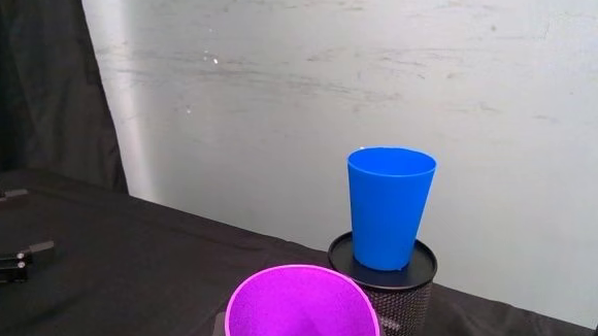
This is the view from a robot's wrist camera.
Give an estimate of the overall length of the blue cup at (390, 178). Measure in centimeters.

9.6 centimeters

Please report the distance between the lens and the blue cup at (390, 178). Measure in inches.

10.6 inches

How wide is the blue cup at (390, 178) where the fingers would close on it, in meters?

0.051 meters

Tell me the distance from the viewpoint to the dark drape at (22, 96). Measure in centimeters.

80.8 centimeters

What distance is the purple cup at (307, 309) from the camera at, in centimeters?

16.1 centimeters

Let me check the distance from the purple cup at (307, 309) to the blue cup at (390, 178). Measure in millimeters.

139 millimeters

